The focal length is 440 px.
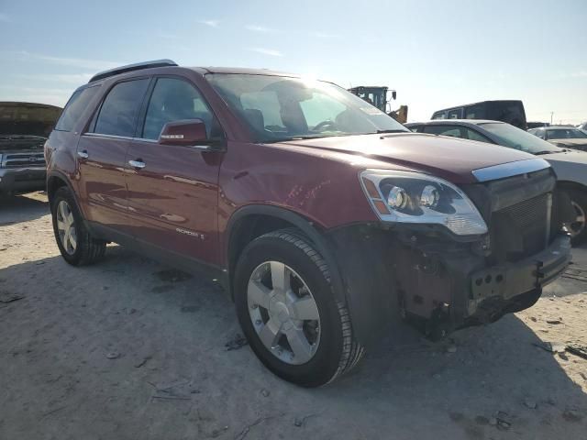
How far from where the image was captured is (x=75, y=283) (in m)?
4.23

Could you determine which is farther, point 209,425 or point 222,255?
point 222,255

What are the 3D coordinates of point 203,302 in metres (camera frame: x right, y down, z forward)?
(-0.77, 0.70, 3.76)

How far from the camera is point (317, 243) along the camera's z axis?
222cm

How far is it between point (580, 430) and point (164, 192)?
9.13 feet

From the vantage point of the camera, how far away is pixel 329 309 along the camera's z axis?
2203mm

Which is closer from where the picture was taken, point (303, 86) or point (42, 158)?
point (303, 86)

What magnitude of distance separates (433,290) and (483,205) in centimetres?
47

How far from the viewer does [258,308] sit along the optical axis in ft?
8.73

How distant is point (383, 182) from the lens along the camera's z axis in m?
2.08

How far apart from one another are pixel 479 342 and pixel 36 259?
15.5 ft

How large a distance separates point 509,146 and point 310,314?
4335mm

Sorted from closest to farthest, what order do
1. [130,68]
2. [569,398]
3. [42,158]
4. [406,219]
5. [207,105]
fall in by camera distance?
1. [406,219]
2. [569,398]
3. [207,105]
4. [130,68]
5. [42,158]

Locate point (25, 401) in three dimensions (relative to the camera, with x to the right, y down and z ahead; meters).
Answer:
(-1.48, 1.00, 2.44)

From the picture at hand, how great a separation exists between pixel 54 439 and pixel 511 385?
2416 mm

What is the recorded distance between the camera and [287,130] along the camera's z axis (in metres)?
2.90

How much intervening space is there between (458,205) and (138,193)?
2.42 meters

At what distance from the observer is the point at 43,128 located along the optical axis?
32.2ft

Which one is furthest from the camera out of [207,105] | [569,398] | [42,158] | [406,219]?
[42,158]

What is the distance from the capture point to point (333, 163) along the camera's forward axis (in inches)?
88.0

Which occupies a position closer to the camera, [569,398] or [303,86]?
[569,398]

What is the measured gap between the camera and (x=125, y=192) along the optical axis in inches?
141

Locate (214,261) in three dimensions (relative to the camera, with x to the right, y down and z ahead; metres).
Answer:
(-0.52, 0.28, 2.93)
